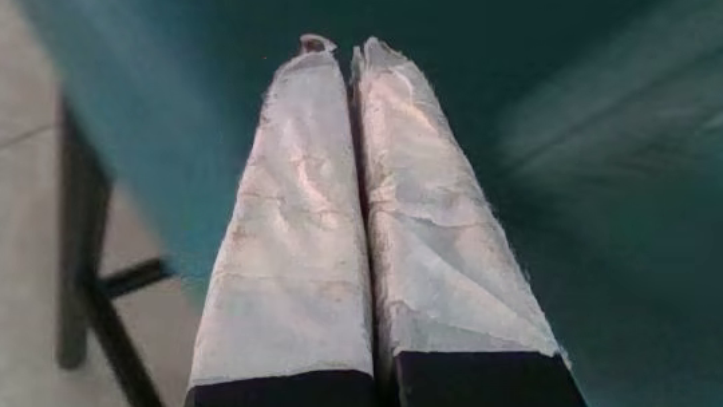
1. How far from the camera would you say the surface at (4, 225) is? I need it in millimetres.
approx. 867 millimetres
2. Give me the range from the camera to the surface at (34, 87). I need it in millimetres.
approx. 983 millimetres
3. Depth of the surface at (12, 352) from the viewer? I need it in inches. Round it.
approx. 31 inches
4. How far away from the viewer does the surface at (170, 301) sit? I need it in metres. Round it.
approx. 0.86 metres
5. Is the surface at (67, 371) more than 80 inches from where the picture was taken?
nope
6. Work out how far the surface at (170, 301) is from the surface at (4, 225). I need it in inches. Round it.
approx. 8 inches
